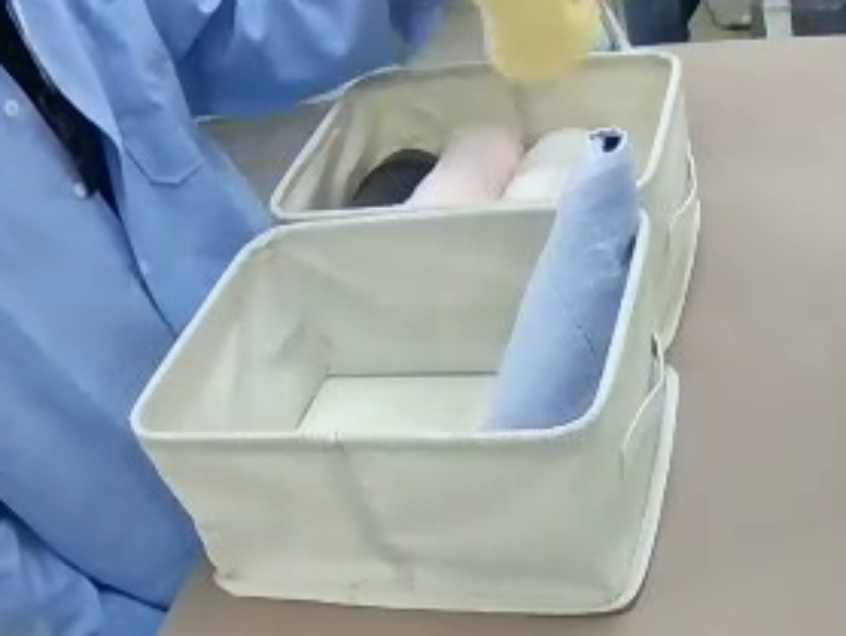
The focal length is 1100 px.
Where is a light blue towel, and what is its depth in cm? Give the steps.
Pixel: (567, 314)
Endpoints: (533, 274), (620, 302)
Size in the image = √((620 − 533)² + (302 − 274)²) = 91 px
True size ≈ 5.4 cm
Depth = focal length × true size ÷ size in the image = 1100 × 5.4 ÷ 91 = 65.3 cm
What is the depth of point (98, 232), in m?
0.677
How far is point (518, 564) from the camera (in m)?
0.609
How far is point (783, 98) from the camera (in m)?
1.012
